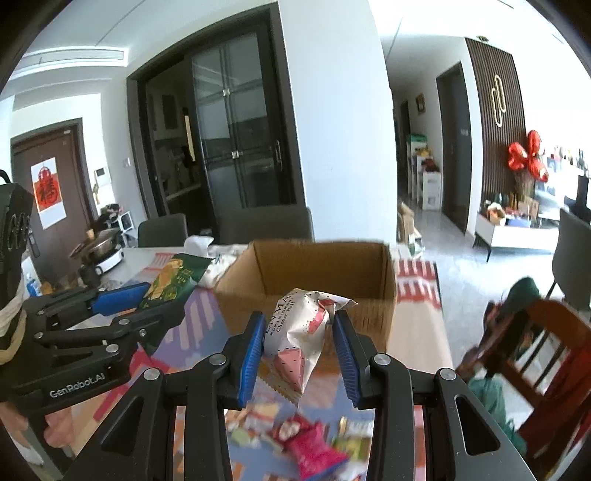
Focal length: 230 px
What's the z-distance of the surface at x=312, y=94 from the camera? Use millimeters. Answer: 1113 millimeters
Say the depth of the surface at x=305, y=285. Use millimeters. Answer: 415 millimeters
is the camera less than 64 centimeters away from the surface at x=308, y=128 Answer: no
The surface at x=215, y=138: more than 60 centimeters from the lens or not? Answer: yes
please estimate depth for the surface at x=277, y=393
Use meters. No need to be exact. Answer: 0.28 meters
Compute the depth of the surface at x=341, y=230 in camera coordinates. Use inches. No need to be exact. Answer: 59 inches
